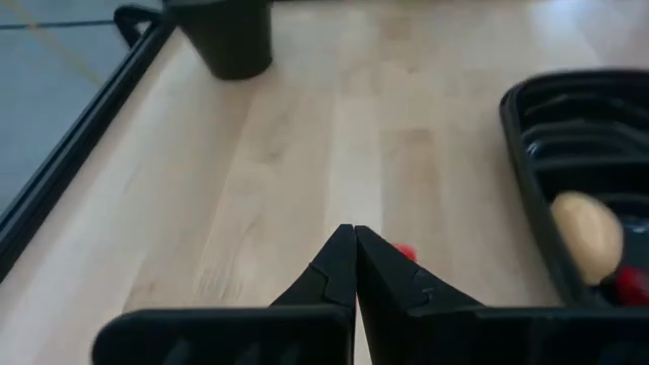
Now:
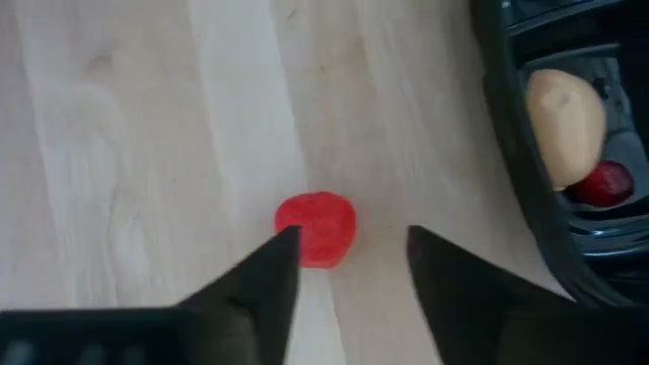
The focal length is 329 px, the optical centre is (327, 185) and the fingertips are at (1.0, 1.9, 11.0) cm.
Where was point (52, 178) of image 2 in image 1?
[219, 209]
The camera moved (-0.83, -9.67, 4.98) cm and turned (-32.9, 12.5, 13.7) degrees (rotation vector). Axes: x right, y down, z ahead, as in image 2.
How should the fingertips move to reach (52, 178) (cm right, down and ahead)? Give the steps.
Match in image 1: (219, 209)
Lens distortion: small
Corrected for the turn = (219, 209) rotated by (32.9, -12.5, -13.7) degrees = (97, 41)
Shift in y = 41 - 178 = -137 px
Pixels from centre = 41 - 185 = -144 px
Depth = (focal length * move down - pixels from centre * move ahead) / shift = (329 * (-9.67) - (-144) * 4.98) / (-137) = (-3181.43 - (-717.12)) / (-137) = -2464.31 / (-137) = 18.0 cm
Right of the camera: about -15.3 cm
Down from the camera: about -0.3 cm
Offset = (right, down, depth) - fingertips = (-15.3, -0.3, 18.0) - (1.0, 1.9, 11.0) = (-16.3, -2.2, 7.0) cm
Between the fingers? no
